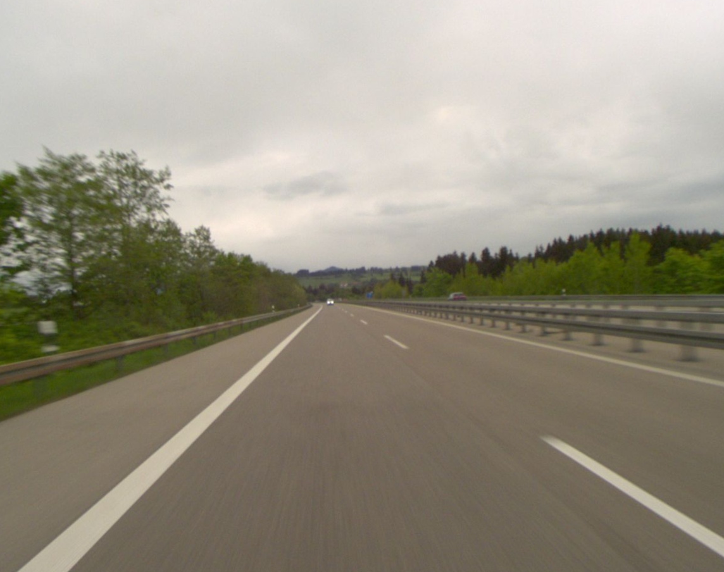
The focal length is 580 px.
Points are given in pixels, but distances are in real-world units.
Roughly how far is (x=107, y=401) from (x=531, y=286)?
229 feet

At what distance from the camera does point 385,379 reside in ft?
37.3

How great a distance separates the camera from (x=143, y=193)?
119 feet

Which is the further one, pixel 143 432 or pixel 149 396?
pixel 149 396

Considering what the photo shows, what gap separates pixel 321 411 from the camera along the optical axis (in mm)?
8536

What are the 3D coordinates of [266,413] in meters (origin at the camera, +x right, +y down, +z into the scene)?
(-1.46, 1.91, 8.47)

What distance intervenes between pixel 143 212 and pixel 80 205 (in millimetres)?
6525

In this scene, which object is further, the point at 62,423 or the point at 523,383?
the point at 523,383

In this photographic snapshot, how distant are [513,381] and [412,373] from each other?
2418 mm

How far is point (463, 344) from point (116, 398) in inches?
445

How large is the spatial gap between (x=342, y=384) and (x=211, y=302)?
42.6 metres

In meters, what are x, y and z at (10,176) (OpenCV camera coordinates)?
(-15.44, -4.76, 24.39)

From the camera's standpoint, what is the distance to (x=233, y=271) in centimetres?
5345

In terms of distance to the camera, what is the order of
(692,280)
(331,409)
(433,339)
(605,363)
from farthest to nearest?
1. (692,280)
2. (433,339)
3. (605,363)
4. (331,409)

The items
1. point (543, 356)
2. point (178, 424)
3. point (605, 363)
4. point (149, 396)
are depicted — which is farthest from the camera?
point (543, 356)

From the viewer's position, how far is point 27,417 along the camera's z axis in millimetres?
8895

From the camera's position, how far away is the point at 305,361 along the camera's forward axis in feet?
50.2

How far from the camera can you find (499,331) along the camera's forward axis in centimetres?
2362

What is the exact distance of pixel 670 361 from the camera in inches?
501

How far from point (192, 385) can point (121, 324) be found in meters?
18.2

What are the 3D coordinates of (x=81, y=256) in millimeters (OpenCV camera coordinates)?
(-13565, -1405, 26876)

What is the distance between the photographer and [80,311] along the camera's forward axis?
2934 cm
